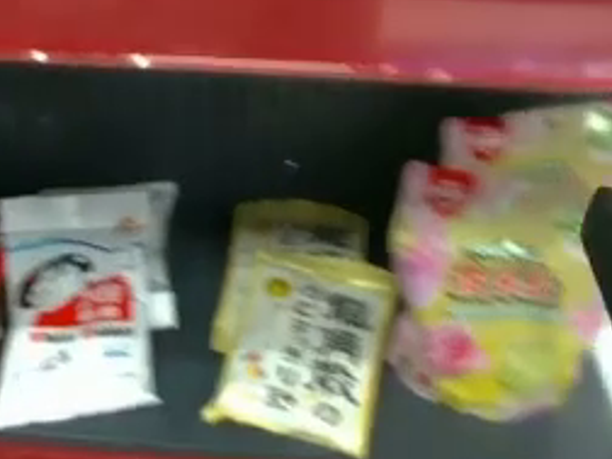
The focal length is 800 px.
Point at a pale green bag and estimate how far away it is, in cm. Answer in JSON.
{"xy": [508, 295], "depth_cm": 60.7}
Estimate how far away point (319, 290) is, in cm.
73.7
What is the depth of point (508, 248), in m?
0.593
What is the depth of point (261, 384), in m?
0.672
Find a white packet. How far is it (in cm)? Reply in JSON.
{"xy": [81, 304], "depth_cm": 71.0}
